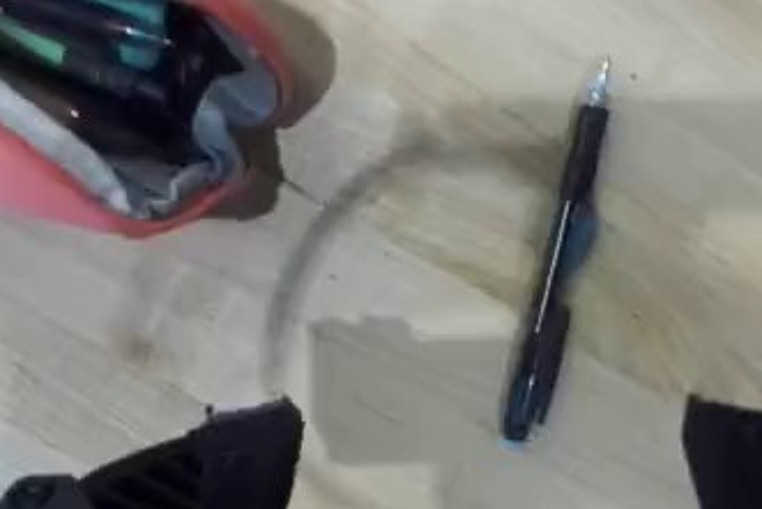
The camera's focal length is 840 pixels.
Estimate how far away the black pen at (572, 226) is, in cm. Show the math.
Actual size ≈ 14.0 cm
Opposite edges: (517, 444), (609, 80)
Size in the image = sqrt((609 - 517)^2 + (444 - 80)^2) = 375 px
Distance = focal length * actual size / size in the image = 840 * 14.0 / 375 = 31.4 cm
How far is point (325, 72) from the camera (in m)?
0.303
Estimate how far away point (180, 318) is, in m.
0.321
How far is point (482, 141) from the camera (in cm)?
31.0
